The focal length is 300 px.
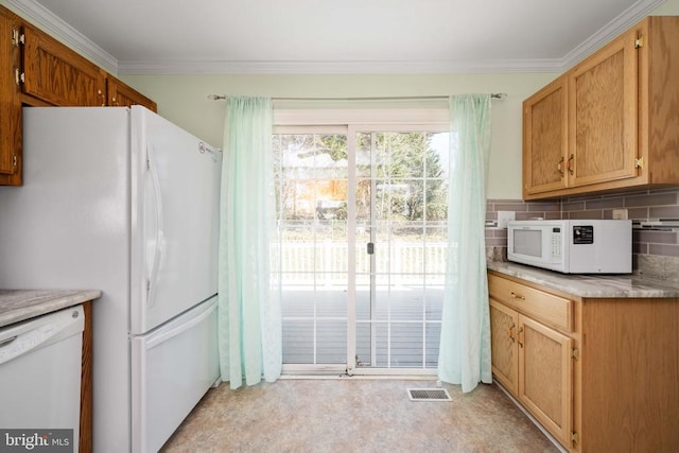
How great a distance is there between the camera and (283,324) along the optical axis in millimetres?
2986

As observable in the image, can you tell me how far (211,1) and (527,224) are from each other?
2.53m

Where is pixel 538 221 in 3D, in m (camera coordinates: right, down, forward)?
(1.38, -0.04, 2.11)

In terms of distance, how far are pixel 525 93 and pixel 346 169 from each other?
5.23ft

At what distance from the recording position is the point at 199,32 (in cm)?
210

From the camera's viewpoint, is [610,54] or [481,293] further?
[481,293]

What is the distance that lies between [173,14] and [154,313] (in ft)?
6.02

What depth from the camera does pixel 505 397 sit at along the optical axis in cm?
222

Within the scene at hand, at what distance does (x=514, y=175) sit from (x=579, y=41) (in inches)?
40.4

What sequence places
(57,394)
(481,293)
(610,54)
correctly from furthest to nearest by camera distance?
(481,293)
(610,54)
(57,394)

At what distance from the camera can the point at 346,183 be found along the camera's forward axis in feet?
8.41

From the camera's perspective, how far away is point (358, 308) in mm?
2605

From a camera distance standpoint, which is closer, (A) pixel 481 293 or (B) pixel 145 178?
(B) pixel 145 178

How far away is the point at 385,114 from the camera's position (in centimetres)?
249

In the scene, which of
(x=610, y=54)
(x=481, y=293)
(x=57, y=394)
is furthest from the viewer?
(x=481, y=293)

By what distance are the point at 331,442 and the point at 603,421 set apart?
142 centimetres

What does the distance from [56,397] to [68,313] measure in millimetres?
359

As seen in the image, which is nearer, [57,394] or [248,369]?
[57,394]

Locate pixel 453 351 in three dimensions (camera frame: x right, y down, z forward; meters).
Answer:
(0.90, 0.98, 2.38)

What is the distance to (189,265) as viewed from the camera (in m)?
1.95

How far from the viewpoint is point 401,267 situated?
2557 millimetres

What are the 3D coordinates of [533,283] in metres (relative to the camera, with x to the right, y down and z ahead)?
(1.20, 0.36, 1.88)

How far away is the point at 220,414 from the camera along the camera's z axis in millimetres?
2043
